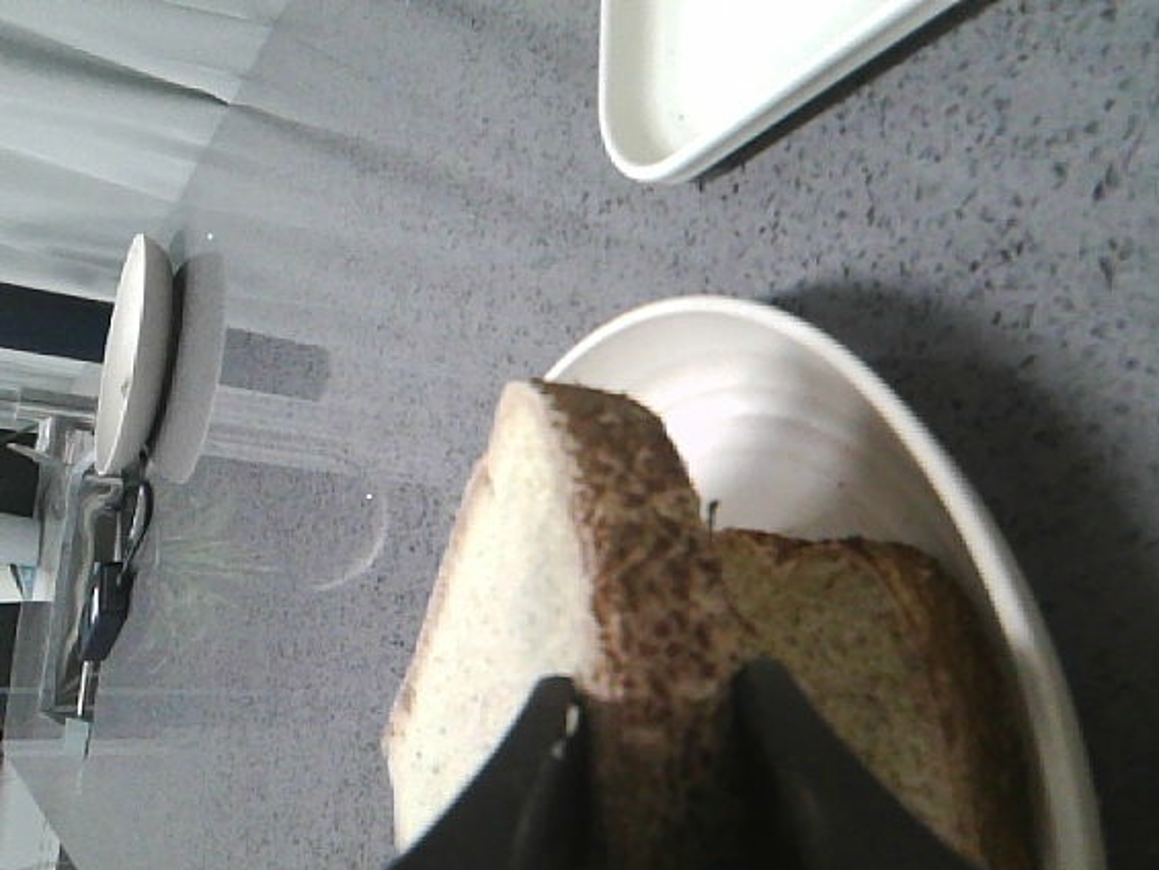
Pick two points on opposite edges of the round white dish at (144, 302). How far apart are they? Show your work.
Actual size ≈ 20.8 cm
Opposite edges: (117, 471), (155, 242)
Apparent size = √((155 − 117)² + (471 − 242)²) = 232 px
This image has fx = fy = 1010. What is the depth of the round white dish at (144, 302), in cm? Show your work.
Depth = focal length × actual size ÷ apparent size = 1010 × 20.8 ÷ 232 = 90.6 cm
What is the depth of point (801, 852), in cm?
7.8
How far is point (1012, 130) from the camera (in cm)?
16.6
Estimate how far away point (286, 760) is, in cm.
43.1
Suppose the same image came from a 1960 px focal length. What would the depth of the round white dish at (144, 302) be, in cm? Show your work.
Depth = focal length × actual size ÷ apparent size = 1960 × 20.8 ÷ 232 = 175.7 cm
